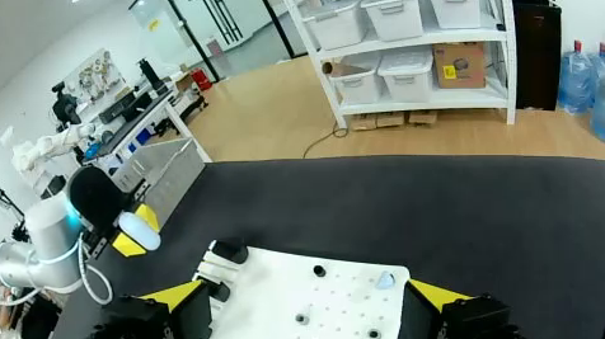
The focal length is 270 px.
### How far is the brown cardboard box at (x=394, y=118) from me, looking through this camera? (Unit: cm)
163.8 centimetres

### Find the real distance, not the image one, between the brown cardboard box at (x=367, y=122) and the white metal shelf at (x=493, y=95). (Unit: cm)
85.8 centimetres

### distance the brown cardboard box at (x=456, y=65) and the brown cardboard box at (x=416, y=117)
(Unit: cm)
43.1 centimetres

